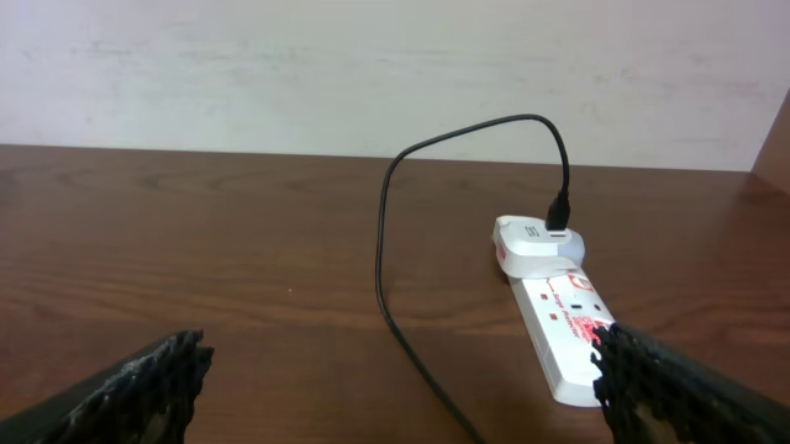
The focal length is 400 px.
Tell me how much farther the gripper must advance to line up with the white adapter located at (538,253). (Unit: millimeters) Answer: 221 millimeters.
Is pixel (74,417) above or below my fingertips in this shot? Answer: Below.
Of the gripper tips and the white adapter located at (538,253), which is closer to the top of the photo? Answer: The white adapter located at (538,253).
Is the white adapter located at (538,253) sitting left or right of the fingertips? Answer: Right.
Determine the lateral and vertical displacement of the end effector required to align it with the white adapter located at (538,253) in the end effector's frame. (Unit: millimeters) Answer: Right: 122 millimeters, down: 93 millimeters.
